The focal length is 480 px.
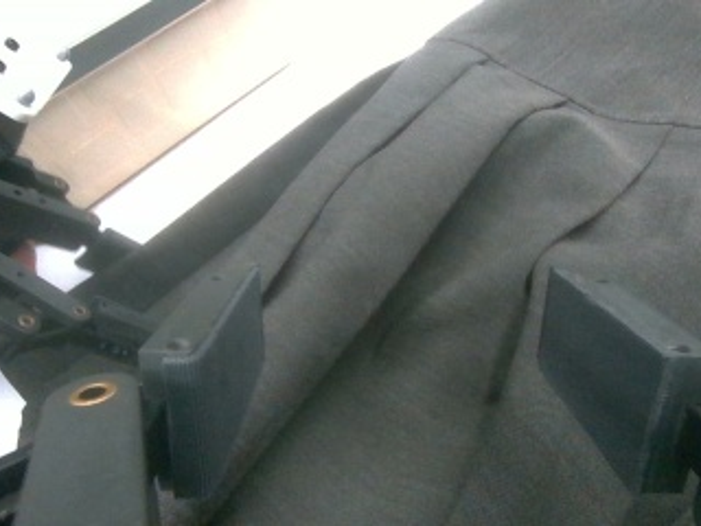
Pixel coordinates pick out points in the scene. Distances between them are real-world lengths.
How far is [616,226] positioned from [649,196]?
0.072ft

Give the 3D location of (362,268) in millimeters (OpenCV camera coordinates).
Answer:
(4, 2, 171)

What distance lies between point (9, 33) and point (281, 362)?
135 millimetres

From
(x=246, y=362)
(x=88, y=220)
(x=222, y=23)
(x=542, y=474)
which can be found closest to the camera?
(x=246, y=362)

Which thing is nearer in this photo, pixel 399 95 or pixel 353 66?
pixel 399 95

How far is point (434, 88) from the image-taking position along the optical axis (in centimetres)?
21.9

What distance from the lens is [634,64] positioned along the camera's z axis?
23.4 centimetres

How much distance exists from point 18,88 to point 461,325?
0.543 ft

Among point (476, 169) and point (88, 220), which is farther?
point (88, 220)

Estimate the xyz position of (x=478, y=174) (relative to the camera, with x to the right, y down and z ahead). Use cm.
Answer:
(5.1, -3.6, 19.0)

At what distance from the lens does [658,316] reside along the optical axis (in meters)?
0.078

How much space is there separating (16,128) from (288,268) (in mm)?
105

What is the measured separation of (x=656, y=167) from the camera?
0.183 metres

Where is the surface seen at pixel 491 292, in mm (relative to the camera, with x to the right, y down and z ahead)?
(50, 10, 166)

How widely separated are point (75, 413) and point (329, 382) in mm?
124

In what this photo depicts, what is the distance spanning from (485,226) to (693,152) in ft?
0.296

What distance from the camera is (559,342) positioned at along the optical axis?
0.309 feet

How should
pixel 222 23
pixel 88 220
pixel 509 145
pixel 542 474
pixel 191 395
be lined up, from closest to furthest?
pixel 191 395 → pixel 542 474 → pixel 509 145 → pixel 88 220 → pixel 222 23

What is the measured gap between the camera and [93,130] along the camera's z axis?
274 mm

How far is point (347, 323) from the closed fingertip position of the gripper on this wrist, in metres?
0.056

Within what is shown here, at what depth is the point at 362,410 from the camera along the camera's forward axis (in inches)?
6.76

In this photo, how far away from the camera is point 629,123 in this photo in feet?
0.682

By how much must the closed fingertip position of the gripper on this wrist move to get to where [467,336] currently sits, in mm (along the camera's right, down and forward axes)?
(31, 19, 55)

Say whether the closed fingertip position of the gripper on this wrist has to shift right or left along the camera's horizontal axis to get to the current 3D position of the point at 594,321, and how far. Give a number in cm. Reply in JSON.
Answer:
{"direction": "right", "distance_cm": 3.2}

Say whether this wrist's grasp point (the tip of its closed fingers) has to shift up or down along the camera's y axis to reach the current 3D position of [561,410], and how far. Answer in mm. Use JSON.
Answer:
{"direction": "down", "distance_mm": 36}

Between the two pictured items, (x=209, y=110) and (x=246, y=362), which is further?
(x=209, y=110)

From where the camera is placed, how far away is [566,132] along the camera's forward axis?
19.4 cm
